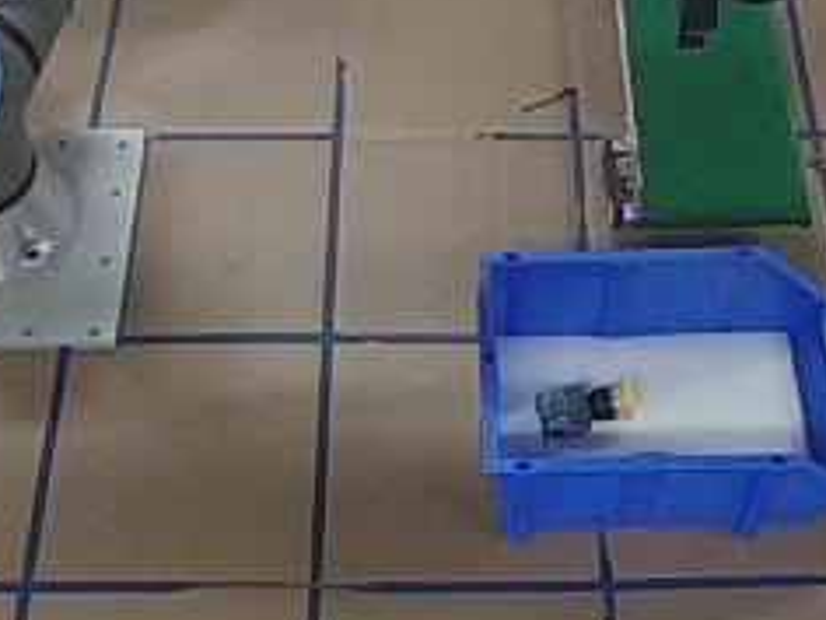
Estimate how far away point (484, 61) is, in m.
1.347
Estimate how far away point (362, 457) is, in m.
1.120
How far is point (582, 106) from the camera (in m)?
1.311
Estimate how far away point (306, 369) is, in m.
1.162
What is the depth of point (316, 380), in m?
1.156
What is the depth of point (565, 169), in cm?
127.2
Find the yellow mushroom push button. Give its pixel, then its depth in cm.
(565, 411), 107.9 cm
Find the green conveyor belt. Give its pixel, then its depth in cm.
(715, 127), 121.2 cm
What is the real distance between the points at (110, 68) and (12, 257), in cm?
28.1
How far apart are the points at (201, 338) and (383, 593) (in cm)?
30.2
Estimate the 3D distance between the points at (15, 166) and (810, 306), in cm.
69.4
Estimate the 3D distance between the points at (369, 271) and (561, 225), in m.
0.190
